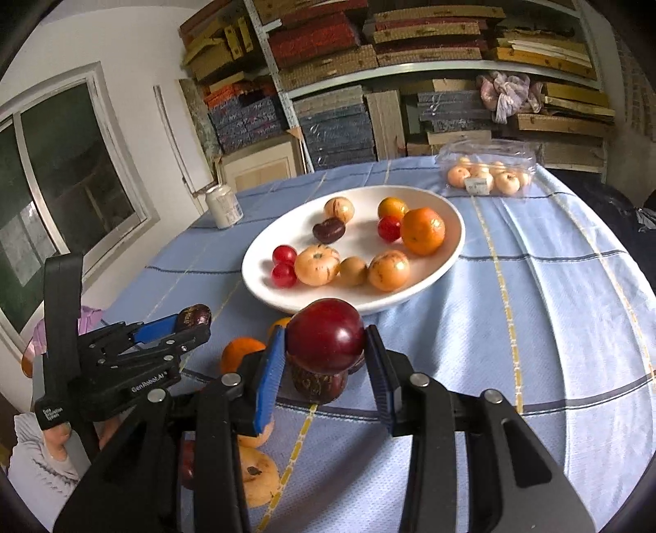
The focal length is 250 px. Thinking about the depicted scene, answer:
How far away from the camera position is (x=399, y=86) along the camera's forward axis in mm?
1048

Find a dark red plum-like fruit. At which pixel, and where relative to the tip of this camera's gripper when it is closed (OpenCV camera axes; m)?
(326, 334), offset (0.000, -0.007, -0.016)

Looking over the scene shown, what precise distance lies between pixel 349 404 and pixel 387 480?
6.5 cm

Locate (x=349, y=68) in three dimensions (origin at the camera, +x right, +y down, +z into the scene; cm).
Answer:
(12.4, -101.1, 95.8)

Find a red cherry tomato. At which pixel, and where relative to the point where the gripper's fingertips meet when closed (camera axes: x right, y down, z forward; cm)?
(388, 228), offset (7.3, -8.4, 15.0)

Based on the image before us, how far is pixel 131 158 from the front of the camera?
1.011 m

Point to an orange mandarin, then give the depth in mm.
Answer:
[422,231], 230 mm

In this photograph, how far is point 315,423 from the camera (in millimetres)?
156

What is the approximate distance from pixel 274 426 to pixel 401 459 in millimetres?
96

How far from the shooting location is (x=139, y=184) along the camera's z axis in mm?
1111

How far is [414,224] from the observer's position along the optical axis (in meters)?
0.236

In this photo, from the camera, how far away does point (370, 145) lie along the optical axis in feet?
4.096

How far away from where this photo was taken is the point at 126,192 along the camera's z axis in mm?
1083

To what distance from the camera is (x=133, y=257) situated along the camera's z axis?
1083mm

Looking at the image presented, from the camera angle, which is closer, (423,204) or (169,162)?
(423,204)

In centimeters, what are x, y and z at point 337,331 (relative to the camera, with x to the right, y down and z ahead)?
(0.6, 2.8, 11.4)

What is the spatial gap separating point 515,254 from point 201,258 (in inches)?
19.36

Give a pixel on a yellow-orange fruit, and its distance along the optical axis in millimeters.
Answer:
[392, 208], 294 millimeters

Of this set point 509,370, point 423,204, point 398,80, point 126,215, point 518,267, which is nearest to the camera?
point 509,370

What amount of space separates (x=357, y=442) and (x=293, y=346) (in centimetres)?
8.8

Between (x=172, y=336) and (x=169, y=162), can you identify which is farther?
(x=169, y=162)
